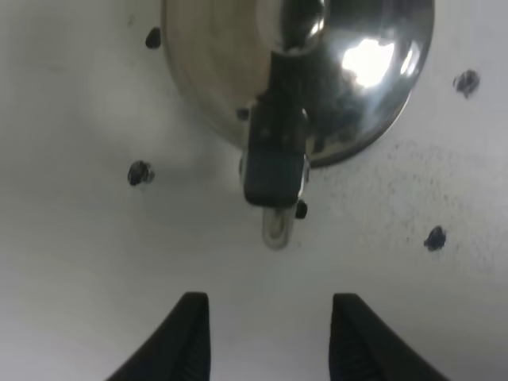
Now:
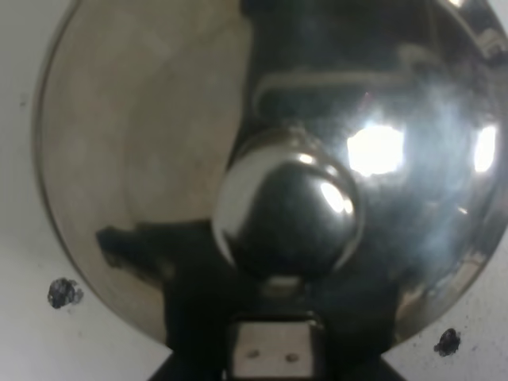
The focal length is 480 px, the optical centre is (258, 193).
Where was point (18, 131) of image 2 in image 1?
[125, 44]
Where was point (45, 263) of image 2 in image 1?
[129, 148]
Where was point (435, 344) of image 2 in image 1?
[425, 239]
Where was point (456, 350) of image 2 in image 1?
[441, 245]
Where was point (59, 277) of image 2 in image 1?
[139, 160]
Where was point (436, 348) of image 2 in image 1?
[425, 243]
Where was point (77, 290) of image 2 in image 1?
[150, 171]
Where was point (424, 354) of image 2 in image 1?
[415, 247]
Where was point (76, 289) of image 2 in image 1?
[149, 171]
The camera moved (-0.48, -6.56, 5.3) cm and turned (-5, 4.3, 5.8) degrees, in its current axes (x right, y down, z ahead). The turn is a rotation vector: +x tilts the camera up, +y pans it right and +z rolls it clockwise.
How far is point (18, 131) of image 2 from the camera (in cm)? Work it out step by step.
Match in image 1: (125, 44)
Lens distortion: small
With the camera's turn undone = (125, 44) rotated by (5, -4.3, -5.8) degrees = (63, 9)
Parallax in y = 9 − 131 = -122 px
Pixels from centre = 9 − 193 = -184 px
Depth = (focal length × move down − pixels from centre × move ahead) ÷ parallax = (480 × (-6.56) − (-184) × 5.3) ÷ (-122) = (-3148.8 − (-975.2)) ÷ (-122) = -2173.6 ÷ (-122) = 17.8 cm
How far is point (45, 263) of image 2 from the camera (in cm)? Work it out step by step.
Match in image 1: (129, 148)
Lens distortion: small
With the camera's turn undone = (129, 148) rotated by (5, -4.3, -5.8) degrees = (82, 119)
Parallax in y = 119 − 263 = -144 px
Pixels from centre = 119 − 193 = -74 px
Depth = (focal length × move down − pixels from centre × move ahead) ÷ parallax = (480 × (-6.56) − (-74) × 5.3) ÷ (-144) = (-3148.8 − (-392.2)) ÷ (-144) = -2756.6 ÷ (-144) = 19.1 cm
